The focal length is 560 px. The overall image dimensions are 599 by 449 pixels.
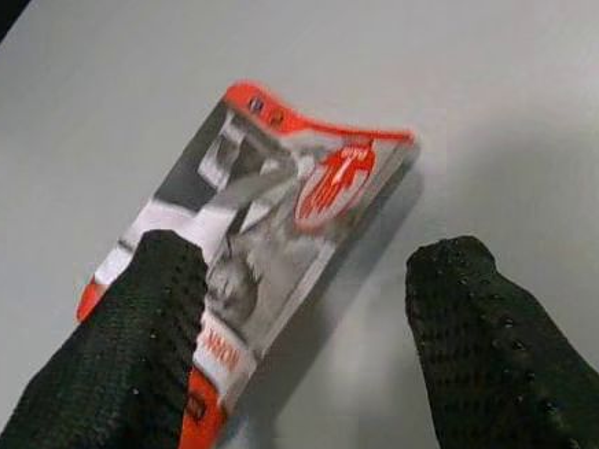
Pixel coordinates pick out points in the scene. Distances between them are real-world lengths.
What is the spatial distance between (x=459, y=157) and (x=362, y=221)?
2.7 centimetres

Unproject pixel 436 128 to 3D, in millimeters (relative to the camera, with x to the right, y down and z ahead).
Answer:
(33, -24, 139)

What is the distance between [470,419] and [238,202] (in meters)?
0.09

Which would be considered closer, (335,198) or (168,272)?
(168,272)

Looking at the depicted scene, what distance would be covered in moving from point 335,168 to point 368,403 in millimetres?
60

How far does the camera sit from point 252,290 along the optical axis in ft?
0.44

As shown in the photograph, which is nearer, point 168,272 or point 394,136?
point 168,272

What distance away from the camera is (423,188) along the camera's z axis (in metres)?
0.13

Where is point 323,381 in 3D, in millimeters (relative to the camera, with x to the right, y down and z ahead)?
(5, 34, 120)

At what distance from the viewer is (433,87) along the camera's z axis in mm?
146

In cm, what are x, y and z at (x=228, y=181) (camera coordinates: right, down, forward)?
(-2.0, -1.2, 15.3)

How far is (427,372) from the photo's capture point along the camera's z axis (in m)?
0.10

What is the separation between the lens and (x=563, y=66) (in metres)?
0.12

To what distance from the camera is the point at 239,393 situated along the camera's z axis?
12.4 centimetres

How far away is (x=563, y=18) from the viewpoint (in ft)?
0.42

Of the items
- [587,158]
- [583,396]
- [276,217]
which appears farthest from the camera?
[276,217]

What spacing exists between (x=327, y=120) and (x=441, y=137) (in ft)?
0.14

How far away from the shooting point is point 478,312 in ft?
0.24

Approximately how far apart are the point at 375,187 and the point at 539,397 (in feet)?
0.25

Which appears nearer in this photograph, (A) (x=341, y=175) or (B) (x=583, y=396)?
(B) (x=583, y=396)

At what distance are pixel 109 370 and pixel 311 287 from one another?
7.1 centimetres

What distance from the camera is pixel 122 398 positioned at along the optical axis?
0.06 metres

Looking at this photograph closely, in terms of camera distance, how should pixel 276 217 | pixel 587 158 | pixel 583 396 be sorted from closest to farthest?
1. pixel 583 396
2. pixel 587 158
3. pixel 276 217
